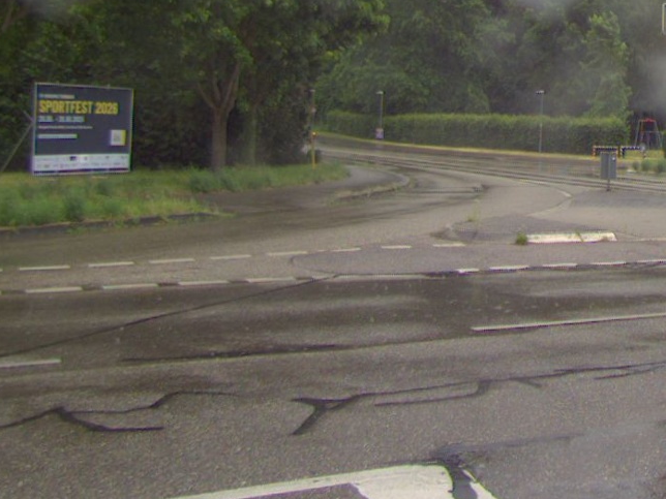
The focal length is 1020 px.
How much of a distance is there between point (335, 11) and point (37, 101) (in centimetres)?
865

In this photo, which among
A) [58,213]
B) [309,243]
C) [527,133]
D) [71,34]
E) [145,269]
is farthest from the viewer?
[527,133]

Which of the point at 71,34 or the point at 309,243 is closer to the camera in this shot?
the point at 309,243

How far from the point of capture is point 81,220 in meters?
18.1

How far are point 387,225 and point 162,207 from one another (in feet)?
17.9

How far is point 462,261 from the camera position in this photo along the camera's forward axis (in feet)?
40.8

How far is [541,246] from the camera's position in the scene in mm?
13504

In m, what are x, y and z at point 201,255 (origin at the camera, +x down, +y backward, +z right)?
(0.04, -13.10, -1.51)

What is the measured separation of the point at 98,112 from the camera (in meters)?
28.9

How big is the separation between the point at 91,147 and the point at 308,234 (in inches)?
596

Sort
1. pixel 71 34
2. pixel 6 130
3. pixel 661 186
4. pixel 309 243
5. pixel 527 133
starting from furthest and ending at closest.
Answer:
pixel 527 133 → pixel 6 130 → pixel 71 34 → pixel 661 186 → pixel 309 243

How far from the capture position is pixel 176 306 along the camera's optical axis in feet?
97.3

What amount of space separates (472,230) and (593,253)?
2.50 meters

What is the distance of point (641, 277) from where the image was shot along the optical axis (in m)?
10.8

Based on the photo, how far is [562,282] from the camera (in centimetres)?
1034

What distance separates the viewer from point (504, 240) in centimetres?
1420

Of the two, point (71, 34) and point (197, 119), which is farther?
point (197, 119)

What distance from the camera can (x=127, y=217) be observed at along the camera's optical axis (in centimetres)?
1883

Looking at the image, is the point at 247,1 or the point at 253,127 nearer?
the point at 247,1

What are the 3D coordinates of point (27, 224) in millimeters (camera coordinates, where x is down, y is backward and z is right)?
(-440, -17362, -4569)

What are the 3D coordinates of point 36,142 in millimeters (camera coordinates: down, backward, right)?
(-2643, -27452, -7089)

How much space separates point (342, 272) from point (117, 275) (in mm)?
2281

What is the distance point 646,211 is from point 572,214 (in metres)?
1.98
